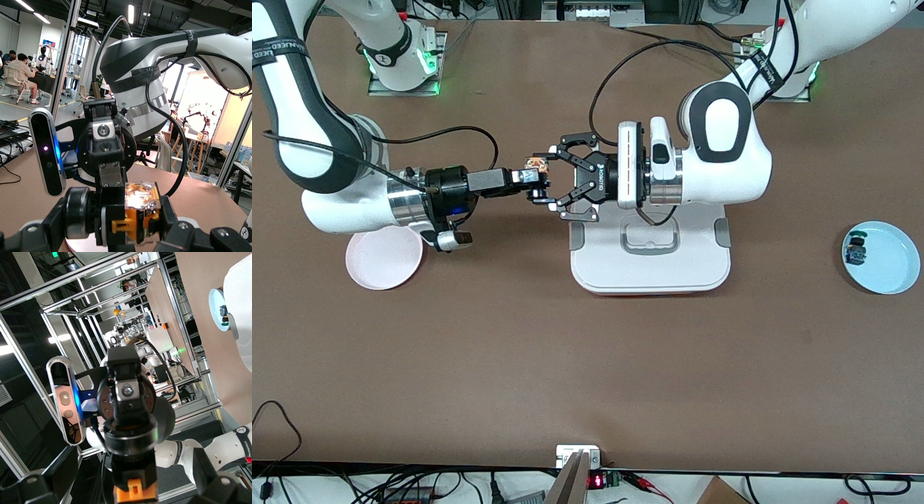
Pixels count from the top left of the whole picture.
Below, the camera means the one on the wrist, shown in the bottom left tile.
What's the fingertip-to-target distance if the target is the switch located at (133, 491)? 3.8 centimetres in a straight line.
